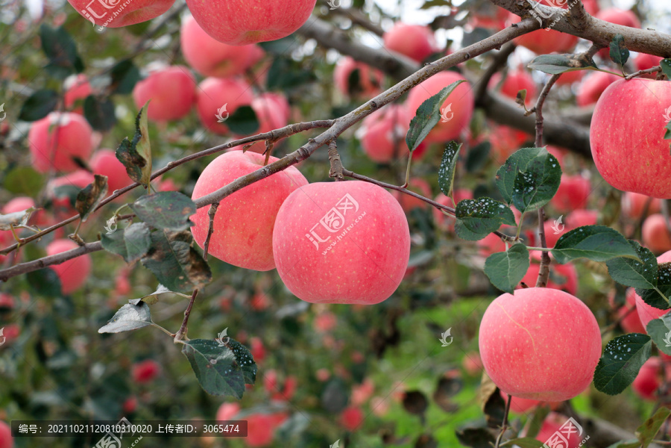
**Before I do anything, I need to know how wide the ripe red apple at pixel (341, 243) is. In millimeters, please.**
80 millimeters

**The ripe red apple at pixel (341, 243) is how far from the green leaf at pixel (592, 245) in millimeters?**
152 millimeters

